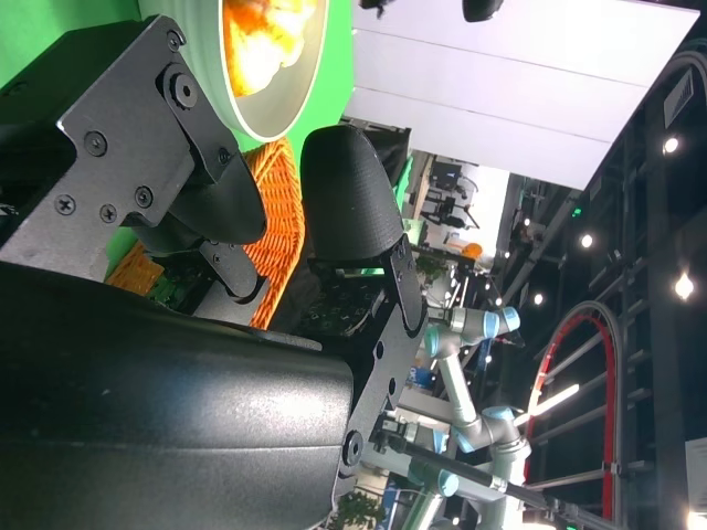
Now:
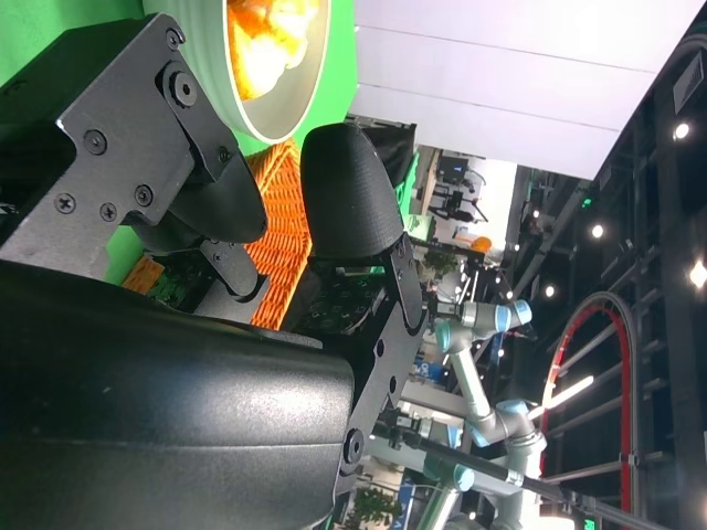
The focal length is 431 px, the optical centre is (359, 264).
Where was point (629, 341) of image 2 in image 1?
[614, 351]
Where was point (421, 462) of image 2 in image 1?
[406, 466]
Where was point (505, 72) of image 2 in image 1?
[500, 80]
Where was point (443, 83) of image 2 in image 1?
[439, 89]
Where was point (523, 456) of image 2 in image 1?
[507, 462]
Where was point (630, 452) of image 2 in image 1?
[613, 460]
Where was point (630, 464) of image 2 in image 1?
[612, 472]
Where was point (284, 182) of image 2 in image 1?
[276, 181]
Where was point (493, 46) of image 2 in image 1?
[489, 55]
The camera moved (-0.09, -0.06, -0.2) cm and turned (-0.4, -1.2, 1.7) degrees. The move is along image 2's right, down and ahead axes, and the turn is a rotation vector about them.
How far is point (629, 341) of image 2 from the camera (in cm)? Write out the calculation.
In image 1: (614, 351)
Lens distortion: small
Corrected for the turn = (614, 351) rotated by (0.4, 1.2, -1.7) degrees = (628, 341)
Shift in x = 628 - 629 = -1 px, too small to triangulate
Depth ~ 387.7 cm
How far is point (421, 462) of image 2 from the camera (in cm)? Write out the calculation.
In image 1: (406, 466)
Lens distortion: small
Corrected for the turn = (406, 466) rotated by (0.4, 1.2, -1.7) degrees = (421, 461)
Shift in y = 461 - 462 = -1 px, too small to triangulate
Depth ~ 131.8 cm
